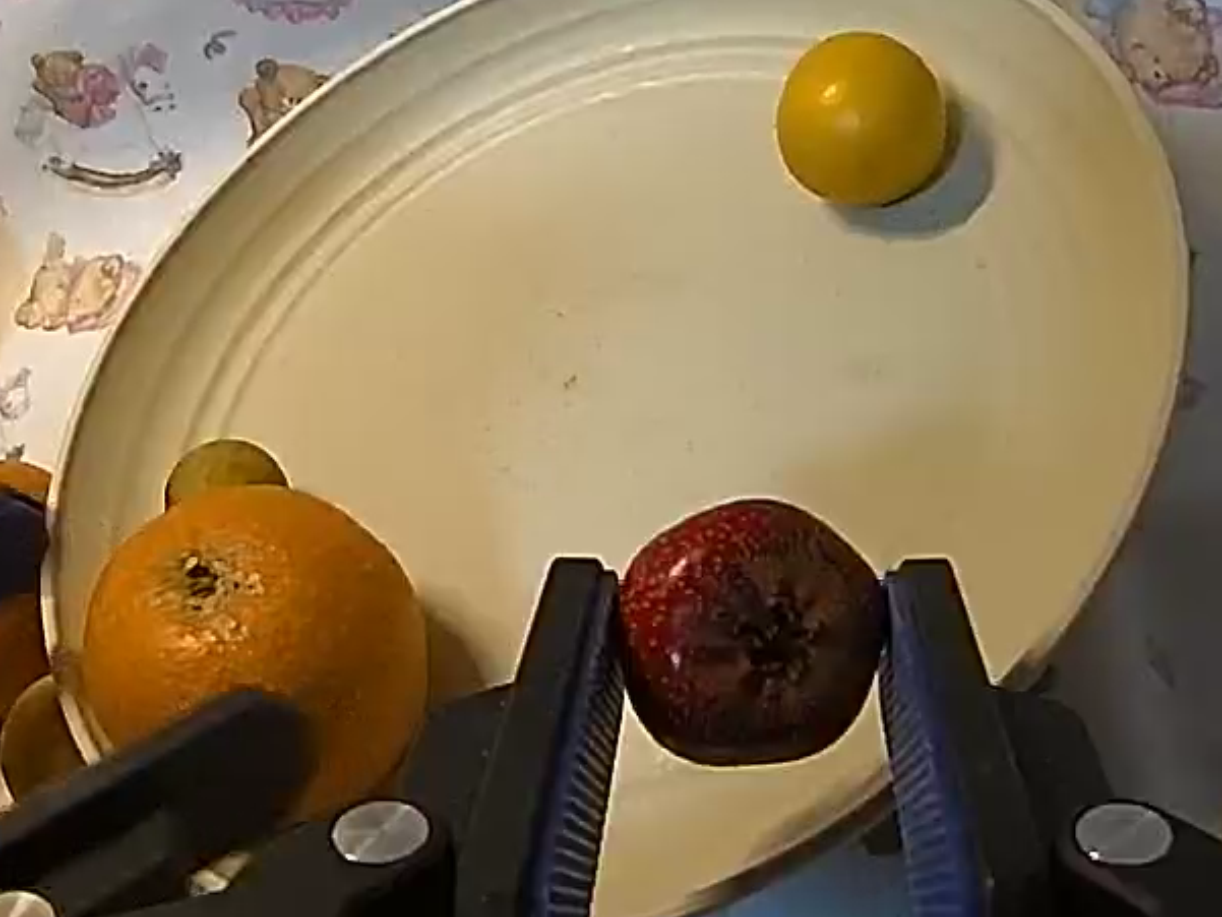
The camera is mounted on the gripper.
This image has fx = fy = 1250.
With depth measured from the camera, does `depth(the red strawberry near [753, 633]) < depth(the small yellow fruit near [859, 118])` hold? yes
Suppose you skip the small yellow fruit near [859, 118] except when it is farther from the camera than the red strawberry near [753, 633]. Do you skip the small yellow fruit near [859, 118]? no
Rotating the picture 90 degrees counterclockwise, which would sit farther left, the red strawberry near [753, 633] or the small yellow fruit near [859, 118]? the small yellow fruit
